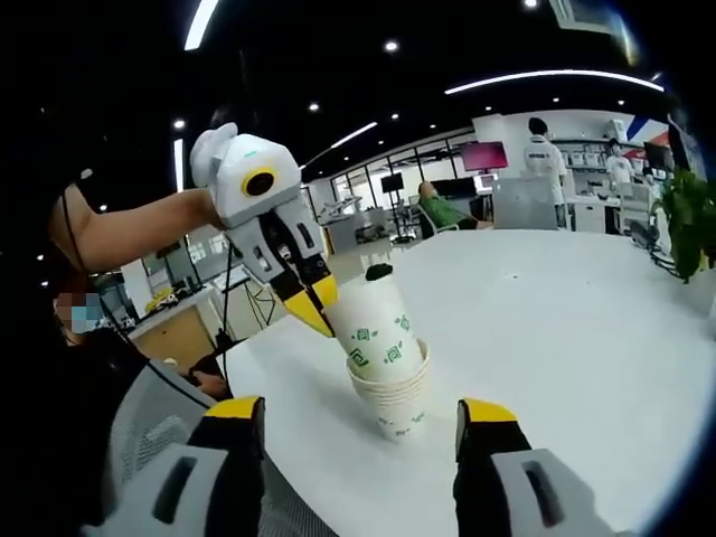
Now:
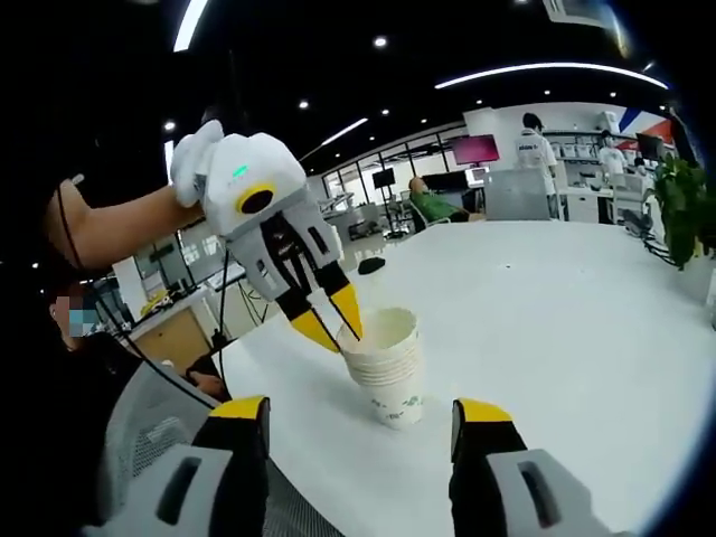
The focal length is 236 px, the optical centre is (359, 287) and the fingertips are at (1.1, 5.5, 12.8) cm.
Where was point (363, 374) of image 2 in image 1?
[364, 381]
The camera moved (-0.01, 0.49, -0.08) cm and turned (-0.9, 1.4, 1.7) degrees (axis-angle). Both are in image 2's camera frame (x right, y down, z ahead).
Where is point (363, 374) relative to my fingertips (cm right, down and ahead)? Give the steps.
In image 1: (364, 381)
Lens distortion: small
Without the rotation = (364, 381) rotated by (0.9, -1.4, -1.7) degrees = (361, 377)
Shift in y = 377 - 374 = 3 px, too small to triangulate
Depth ≈ 19.0 cm
Right of the camera ≈ 0.3 cm
Down from the camera ≈ 7.4 cm
From the fingertips = (right, down, depth) - fingertips = (0.3, 7.4, 19.0) - (1.1, 5.5, 12.8) = (-0.8, 1.9, 6.2) cm
Would the fingertips close on that exact spot? no
